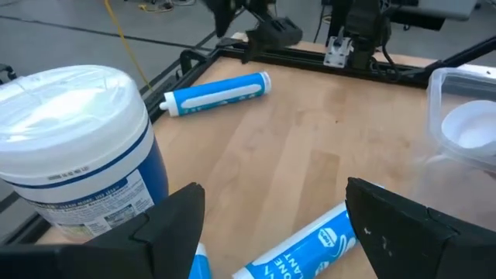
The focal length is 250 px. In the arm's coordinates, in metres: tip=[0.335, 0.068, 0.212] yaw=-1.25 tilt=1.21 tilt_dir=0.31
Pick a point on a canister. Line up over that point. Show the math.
Canister: pixel (77, 150)
Where the gripper would land: below the image
Error right in the image ≈ -0.114 m
Error up in the image ≈ 0.041 m
Image right, in the arm's axes = (cos(yaw), sin(yaw)) = (cos(-1.25), sin(-1.25)) = (0.315, -0.949)
Image up, in the arm's axes = (-sin(yaw), cos(yaw)) = (0.949, 0.315)
Move = error right × image right + error up × image up = -0.114 × (0.315, -0.949) + 0.041 × (0.949, 0.315) = (0.003, 0.121) m
New position = tip + move = (0.335, 0.068) + (0.003, 0.121) = (0.338, 0.189) m
Length of the move = √(0.003² + 0.121²) = 0.121 m
Lined up to begin with (within 0.02 m)? 0.121 ≥ 0.02, so no
